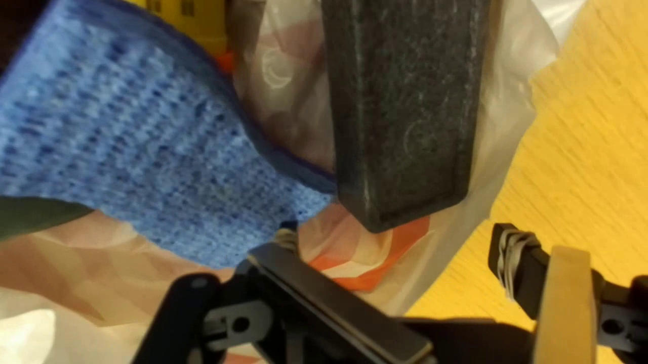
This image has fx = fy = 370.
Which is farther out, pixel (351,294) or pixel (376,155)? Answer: pixel (376,155)
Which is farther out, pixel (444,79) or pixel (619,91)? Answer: pixel (619,91)
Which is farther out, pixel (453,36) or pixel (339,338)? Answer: pixel (453,36)
